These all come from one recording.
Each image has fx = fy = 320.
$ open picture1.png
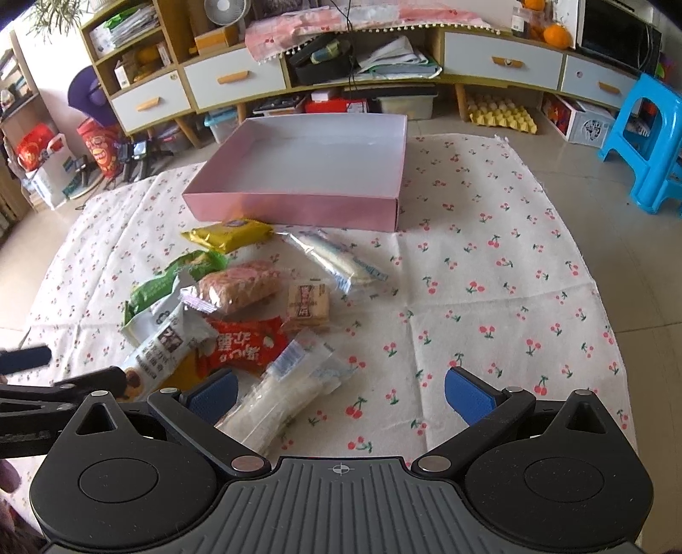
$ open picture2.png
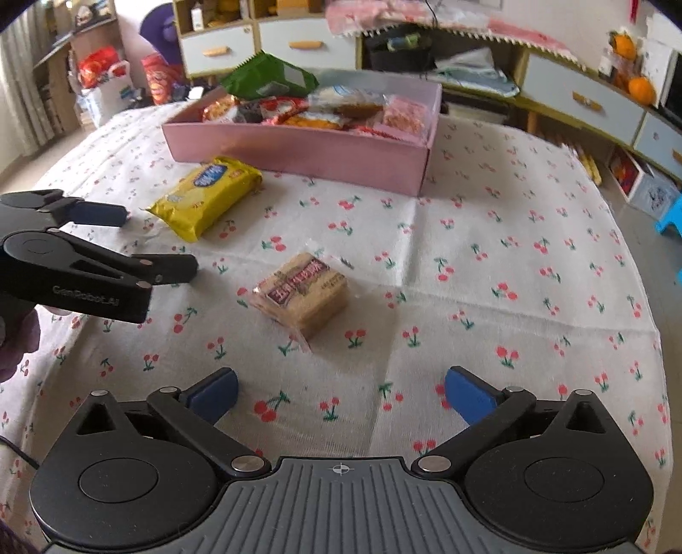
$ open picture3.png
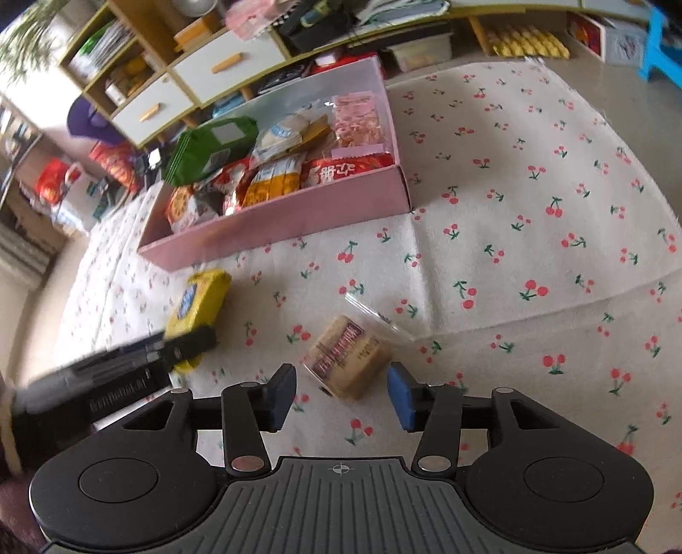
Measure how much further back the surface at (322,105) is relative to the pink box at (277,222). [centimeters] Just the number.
9
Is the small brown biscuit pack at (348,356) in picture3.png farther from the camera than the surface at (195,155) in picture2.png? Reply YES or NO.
NO
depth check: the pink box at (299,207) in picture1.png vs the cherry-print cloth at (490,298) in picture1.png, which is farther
pink box
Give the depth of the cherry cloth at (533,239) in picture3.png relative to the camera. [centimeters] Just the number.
17
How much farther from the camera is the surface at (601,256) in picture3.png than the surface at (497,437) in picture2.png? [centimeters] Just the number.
8
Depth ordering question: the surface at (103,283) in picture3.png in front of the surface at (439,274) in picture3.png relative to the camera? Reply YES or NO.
NO
